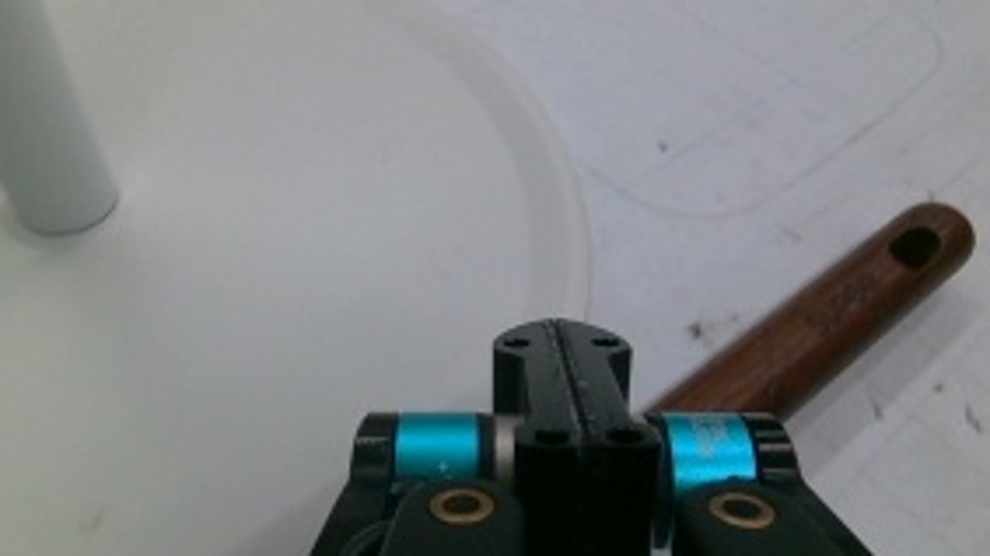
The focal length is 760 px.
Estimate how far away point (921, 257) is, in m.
0.161
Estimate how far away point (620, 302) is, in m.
0.165
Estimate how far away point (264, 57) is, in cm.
18.4
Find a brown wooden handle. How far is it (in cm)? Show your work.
Pixel: (802, 344)
Edges: (794, 294), (848, 363)
Size in the image = √((848 − 794)² + (363 − 294)²) = 88 px
Actual size ≈ 1.7 cm
Distance from the camera = focal length × actual size ÷ size in the image = 760 × 1.7 ÷ 88 = 14.7 cm
